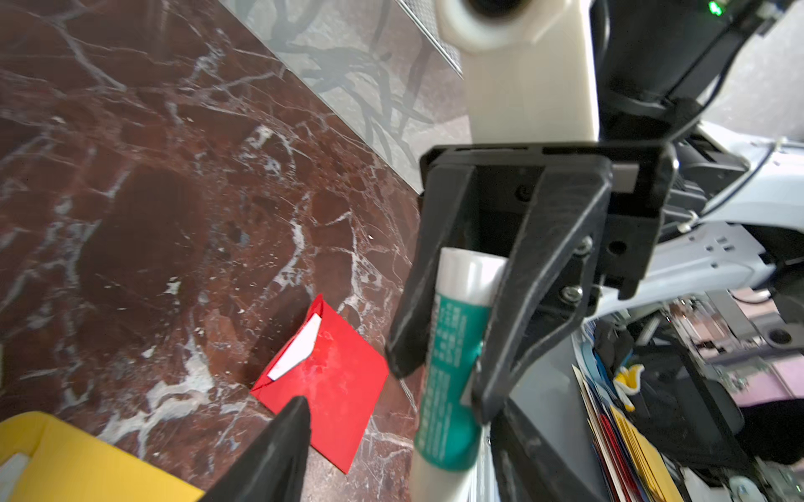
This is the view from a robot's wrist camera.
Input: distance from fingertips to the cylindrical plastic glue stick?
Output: 5.0 cm
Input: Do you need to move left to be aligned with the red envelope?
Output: yes
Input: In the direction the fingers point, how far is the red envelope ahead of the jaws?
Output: 14.0 cm
